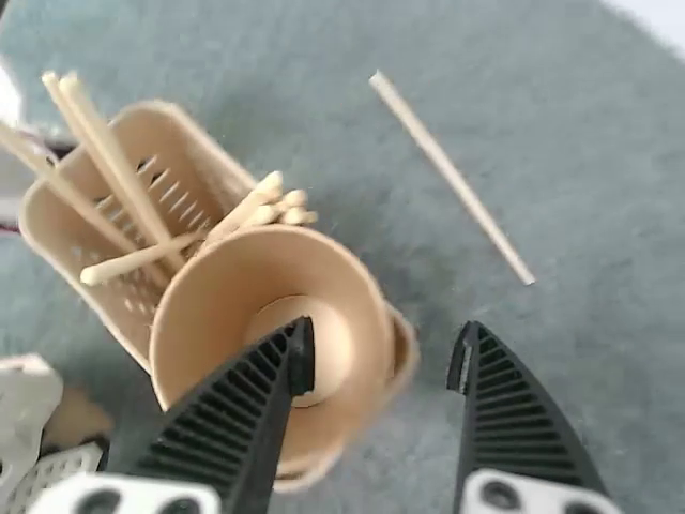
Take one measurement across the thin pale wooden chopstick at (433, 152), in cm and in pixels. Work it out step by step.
True size ≈ 19.5 cm
Edge pixels: (374, 75), (533, 281)
Size in the image = sqrt((533 - 374)^2 + (281 - 75)^2) = 260 px
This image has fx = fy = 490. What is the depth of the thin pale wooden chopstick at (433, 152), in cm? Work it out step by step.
Depth = focal length * true size / size in the image = 490 * 19.5 / 260 = 36.8 cm
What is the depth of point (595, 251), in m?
0.34
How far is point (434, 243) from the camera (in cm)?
34.3
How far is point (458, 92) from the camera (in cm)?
37.5
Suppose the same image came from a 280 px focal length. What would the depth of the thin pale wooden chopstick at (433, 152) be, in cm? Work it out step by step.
Depth = focal length * true size / size in the image = 280 * 19.5 / 260 = 21.0 cm
